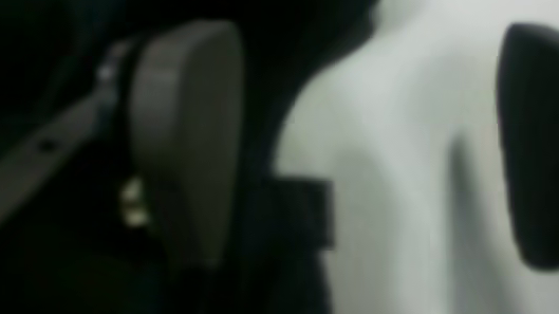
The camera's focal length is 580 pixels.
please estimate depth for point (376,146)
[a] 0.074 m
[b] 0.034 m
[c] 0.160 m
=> c
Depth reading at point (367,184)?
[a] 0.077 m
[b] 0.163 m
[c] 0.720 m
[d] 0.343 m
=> b
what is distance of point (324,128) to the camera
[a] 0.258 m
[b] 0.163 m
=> b
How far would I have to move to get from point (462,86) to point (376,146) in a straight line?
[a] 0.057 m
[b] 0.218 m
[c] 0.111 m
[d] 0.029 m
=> d
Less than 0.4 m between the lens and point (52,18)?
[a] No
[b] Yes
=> b
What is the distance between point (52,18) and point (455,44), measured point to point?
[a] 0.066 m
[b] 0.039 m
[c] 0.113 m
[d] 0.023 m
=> c
